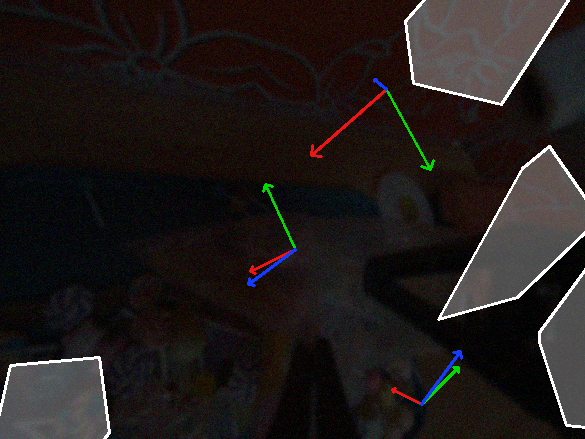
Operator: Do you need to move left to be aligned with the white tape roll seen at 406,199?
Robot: no
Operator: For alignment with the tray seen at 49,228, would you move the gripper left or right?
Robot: left
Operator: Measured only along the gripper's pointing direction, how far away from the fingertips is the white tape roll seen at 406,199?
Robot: around 29.9 cm
